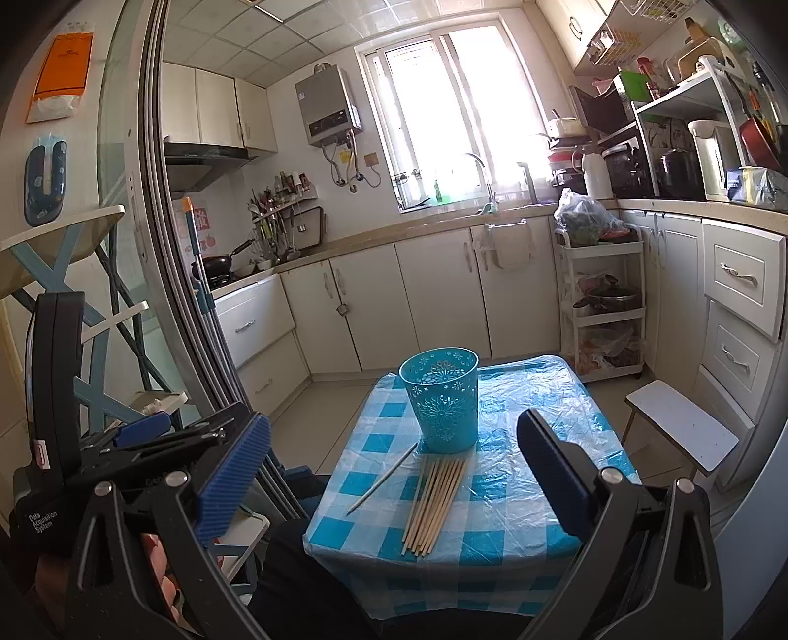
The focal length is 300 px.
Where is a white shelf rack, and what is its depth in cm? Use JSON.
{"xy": [606, 249], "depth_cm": 90.1}
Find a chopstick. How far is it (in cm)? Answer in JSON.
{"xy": [409, 452], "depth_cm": 52.7}
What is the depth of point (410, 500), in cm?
41.4
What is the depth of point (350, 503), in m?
0.43
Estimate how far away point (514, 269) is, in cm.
128.0
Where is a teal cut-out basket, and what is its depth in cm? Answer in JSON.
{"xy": [431, 394], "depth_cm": 45.0}
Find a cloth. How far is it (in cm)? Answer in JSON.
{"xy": [502, 554], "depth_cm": 28.0}
